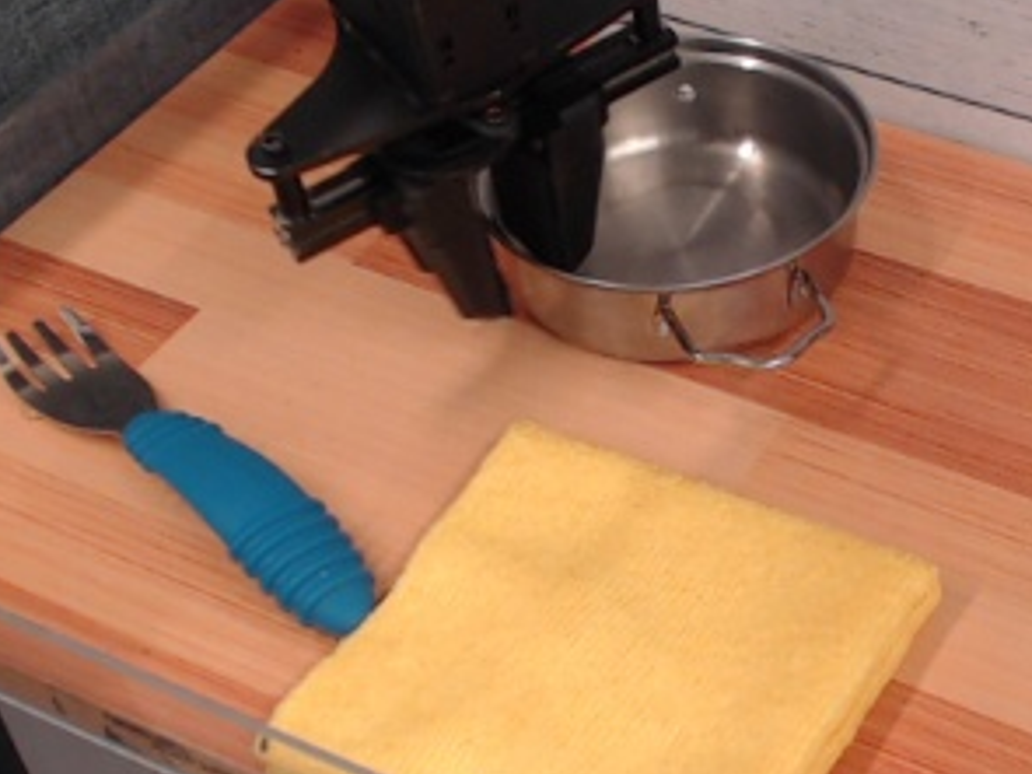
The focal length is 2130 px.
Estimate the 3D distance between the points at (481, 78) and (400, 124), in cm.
2.0
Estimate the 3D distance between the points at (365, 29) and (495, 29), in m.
0.034
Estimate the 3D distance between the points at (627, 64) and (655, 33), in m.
0.010
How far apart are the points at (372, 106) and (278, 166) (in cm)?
2.4
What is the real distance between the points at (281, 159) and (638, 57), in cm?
8.9
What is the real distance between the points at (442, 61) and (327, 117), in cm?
2.9
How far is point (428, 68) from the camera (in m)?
0.442
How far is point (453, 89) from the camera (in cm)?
44.8
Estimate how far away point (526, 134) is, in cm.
48.1
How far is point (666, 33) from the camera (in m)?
0.489
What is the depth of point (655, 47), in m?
0.490
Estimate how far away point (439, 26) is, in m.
0.435
